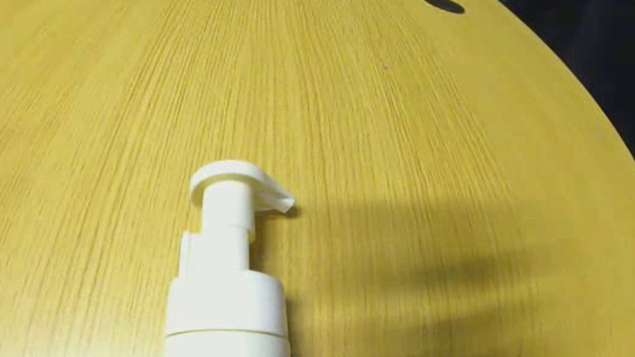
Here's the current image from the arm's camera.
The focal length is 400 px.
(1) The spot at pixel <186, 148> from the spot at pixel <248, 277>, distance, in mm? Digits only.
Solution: 111
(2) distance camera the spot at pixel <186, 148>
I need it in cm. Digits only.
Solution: 20.8
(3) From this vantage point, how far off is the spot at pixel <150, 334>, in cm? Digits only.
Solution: 13.8
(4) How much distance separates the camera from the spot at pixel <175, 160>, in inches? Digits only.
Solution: 7.9
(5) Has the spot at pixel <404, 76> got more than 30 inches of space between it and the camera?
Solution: No.
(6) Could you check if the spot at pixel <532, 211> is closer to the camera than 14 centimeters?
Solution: No.
